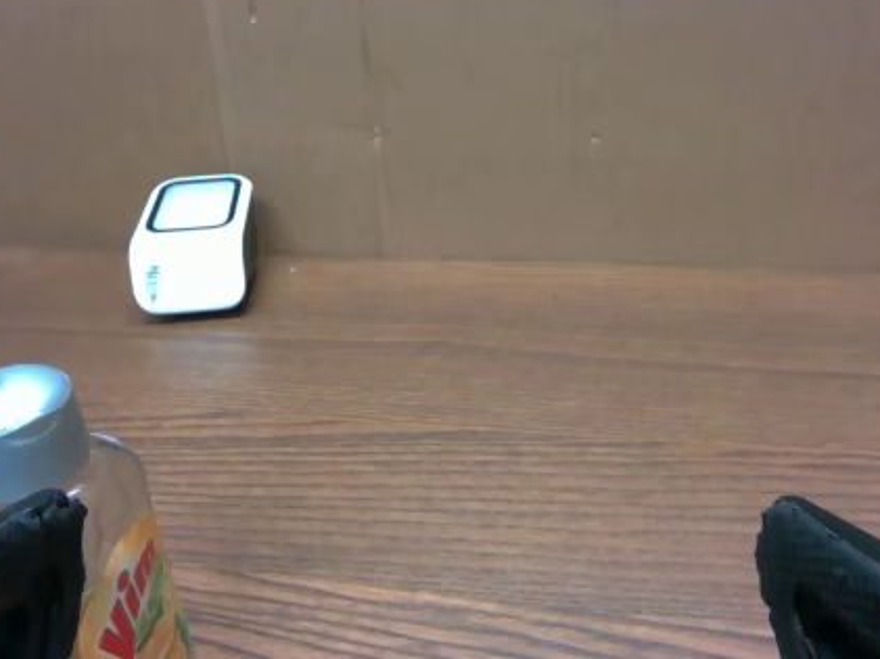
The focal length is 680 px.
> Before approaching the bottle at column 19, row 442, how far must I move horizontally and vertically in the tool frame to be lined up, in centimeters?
10.4 to the left / 3.6 down
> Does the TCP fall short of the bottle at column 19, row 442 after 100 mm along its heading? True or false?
false
